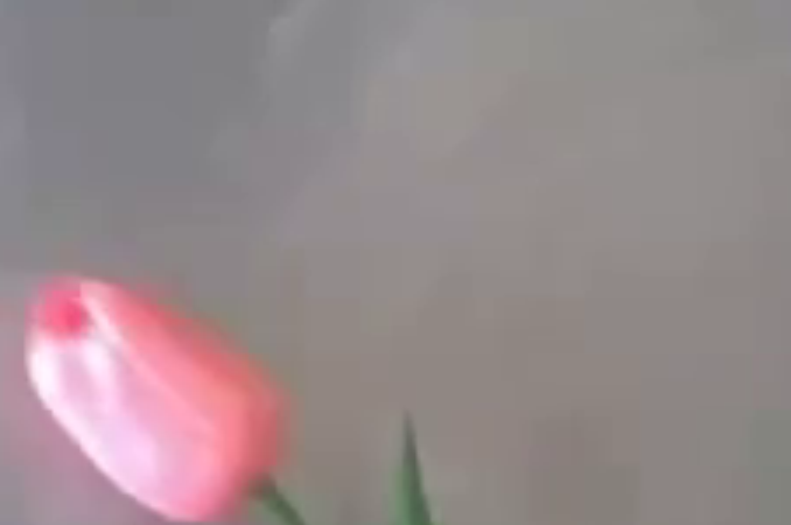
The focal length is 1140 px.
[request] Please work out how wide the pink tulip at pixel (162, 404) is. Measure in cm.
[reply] approx. 3.0 cm
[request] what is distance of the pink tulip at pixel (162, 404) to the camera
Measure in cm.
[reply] approx. 19.6 cm
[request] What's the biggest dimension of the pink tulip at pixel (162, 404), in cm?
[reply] approx. 5.0 cm
